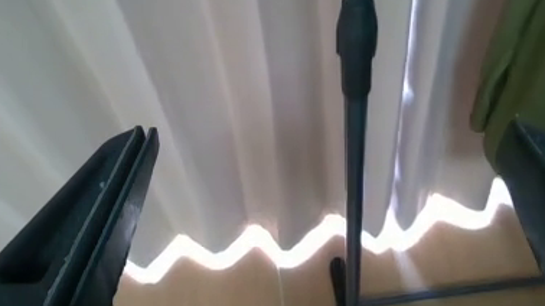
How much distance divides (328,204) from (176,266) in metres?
0.409

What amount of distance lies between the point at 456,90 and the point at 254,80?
1.113 feet

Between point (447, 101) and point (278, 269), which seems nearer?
point (447, 101)

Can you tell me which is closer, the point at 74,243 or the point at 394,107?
the point at 74,243

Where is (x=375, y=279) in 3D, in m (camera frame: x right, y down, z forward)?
(0.237, 0.291, 1.084)

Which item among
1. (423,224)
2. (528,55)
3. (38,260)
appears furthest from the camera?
(423,224)

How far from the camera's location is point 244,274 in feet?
3.743

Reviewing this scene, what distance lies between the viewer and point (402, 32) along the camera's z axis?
0.676 metres

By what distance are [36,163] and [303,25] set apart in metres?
0.530

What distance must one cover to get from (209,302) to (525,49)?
2.782 feet

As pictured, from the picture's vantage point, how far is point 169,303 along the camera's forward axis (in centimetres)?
112.4

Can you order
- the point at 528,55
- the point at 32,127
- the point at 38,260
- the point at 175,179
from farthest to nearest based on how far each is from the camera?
the point at 175,179 > the point at 32,127 > the point at 528,55 > the point at 38,260

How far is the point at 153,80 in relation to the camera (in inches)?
27.78

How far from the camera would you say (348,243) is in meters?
0.641

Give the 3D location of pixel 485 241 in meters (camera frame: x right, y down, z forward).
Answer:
(0.501, 0.208, 1.093)

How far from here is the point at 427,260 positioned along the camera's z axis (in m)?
1.091

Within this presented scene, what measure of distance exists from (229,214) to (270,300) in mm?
223

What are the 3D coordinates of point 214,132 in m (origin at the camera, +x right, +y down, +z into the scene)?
(-0.105, -0.039, 0.852)

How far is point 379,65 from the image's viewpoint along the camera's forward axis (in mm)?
736

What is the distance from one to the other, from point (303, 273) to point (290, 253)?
0.060 m

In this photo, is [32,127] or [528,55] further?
[32,127]

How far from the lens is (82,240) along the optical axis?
0.118 m

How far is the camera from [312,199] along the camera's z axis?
1054 millimetres
